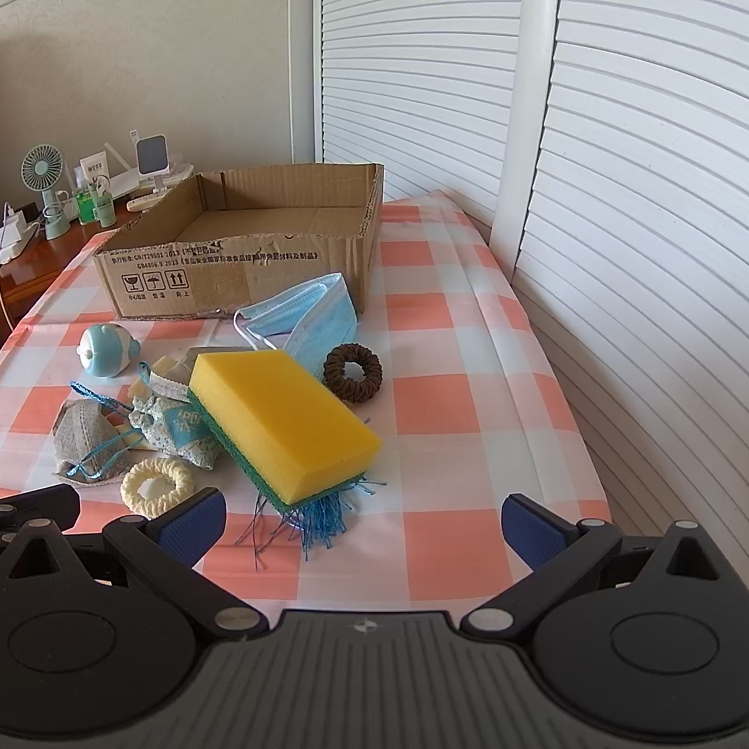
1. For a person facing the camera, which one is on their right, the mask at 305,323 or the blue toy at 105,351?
the blue toy
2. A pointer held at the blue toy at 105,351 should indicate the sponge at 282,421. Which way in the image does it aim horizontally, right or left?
right
